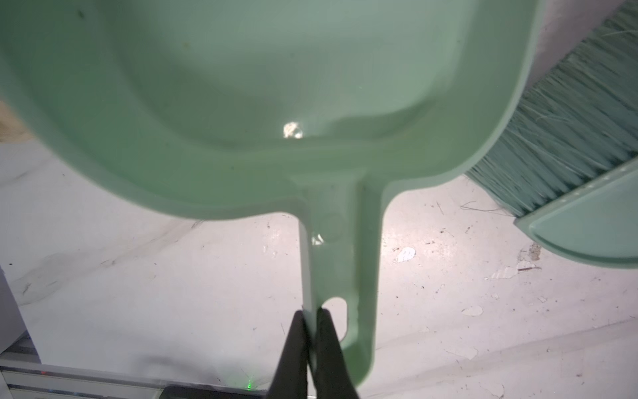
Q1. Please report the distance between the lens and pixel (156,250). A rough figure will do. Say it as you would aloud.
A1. Twenty-one centimetres

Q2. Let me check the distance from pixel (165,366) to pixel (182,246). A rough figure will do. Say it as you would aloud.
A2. Sixteen centimetres

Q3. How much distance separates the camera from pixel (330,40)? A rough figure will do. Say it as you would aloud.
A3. Nine centimetres

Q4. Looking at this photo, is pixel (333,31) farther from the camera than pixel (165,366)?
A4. No

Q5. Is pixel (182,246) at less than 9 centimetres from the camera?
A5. No

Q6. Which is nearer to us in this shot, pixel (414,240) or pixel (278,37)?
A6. Pixel (278,37)

